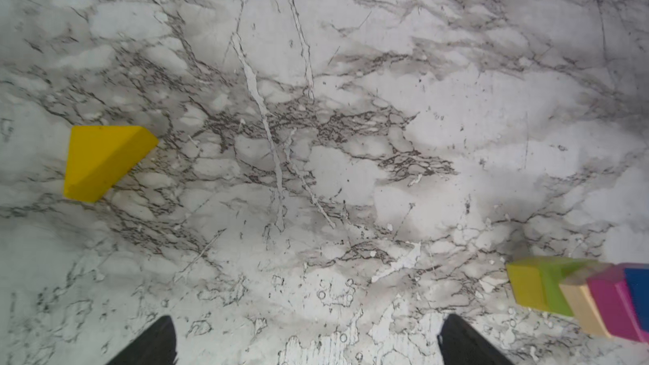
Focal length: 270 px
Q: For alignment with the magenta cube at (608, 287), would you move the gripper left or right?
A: right
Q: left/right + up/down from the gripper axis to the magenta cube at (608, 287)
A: right 16.8 cm; down 3.0 cm
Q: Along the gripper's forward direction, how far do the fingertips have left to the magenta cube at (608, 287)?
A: 4.4 cm
